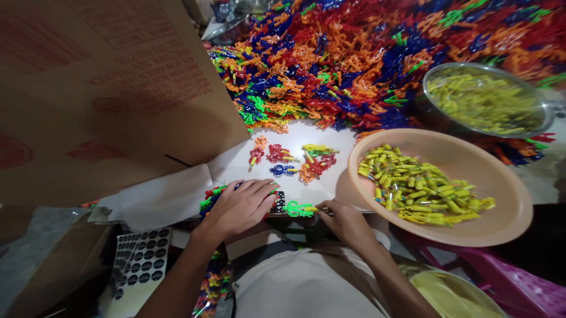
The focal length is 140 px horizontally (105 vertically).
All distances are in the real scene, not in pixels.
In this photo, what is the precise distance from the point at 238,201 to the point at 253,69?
0.744 m

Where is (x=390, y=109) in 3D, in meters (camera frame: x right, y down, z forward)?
(0.400, -0.237, 0.496)

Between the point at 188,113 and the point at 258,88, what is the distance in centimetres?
33.4

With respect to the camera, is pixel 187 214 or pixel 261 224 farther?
pixel 261 224

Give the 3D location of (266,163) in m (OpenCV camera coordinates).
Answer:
(-0.043, 0.017, 0.487)

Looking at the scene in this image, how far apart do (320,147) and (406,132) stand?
0.239 meters

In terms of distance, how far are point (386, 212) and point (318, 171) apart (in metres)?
0.201

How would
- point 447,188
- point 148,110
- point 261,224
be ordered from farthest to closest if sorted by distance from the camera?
1. point 261,224
2. point 447,188
3. point 148,110

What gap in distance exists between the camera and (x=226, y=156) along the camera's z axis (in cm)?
51.3

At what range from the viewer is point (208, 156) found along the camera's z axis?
482mm

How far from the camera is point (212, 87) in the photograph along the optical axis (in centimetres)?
31.0

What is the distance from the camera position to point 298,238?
0.859m

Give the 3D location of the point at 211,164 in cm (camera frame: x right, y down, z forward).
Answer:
(-24.2, 2.4, 50.2)

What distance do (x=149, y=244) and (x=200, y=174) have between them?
430 millimetres

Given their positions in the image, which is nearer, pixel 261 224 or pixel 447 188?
pixel 447 188

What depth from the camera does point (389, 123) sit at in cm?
47.3

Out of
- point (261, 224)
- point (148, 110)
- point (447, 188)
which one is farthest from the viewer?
point (261, 224)

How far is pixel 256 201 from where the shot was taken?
0.277 metres

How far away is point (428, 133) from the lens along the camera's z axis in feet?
1.252

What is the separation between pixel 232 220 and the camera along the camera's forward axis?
0.250 metres

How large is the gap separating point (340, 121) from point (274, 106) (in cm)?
27.4

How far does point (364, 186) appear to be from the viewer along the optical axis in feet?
1.309
